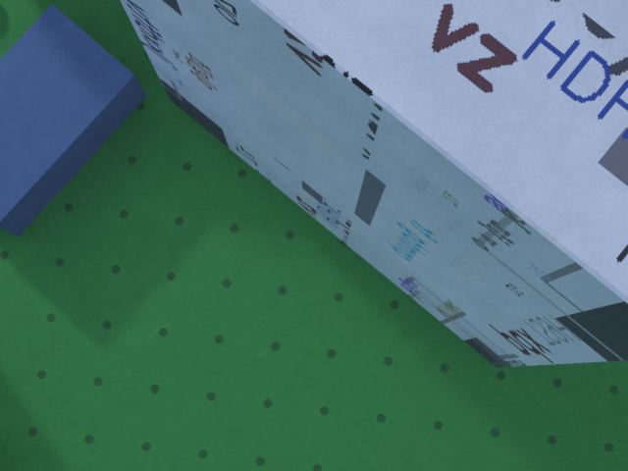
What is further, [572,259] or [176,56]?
[176,56]

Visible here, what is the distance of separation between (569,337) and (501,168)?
0.251ft

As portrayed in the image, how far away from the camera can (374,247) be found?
14.37 inches

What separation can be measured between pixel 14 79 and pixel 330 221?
12.8 centimetres

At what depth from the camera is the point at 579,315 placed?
0.233 meters

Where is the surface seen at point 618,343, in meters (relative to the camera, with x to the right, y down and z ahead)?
(0.067, 0.024, 0.230)

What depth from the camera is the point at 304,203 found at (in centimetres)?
39.5

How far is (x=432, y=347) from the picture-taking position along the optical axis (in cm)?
40.5

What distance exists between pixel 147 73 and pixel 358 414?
159mm

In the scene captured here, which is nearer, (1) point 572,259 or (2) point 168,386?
(1) point 572,259

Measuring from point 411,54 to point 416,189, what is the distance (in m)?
0.047

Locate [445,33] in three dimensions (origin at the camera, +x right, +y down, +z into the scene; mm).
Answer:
(26, -39, 203)

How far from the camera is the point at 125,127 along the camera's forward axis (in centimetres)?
41.7

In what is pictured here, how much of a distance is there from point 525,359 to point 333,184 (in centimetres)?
8.6

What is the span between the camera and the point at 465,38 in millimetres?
203

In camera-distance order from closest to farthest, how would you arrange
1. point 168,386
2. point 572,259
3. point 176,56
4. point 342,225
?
point 572,259
point 176,56
point 342,225
point 168,386

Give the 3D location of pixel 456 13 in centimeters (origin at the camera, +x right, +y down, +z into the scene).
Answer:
(2.8, -4.3, 20.4)

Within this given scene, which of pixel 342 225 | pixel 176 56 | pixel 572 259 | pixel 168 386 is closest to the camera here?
pixel 572 259

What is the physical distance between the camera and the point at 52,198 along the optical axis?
41.2cm

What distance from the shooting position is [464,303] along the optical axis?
330 mm

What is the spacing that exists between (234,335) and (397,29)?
222mm

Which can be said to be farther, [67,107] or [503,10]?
[67,107]

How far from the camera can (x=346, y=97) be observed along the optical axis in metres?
0.216
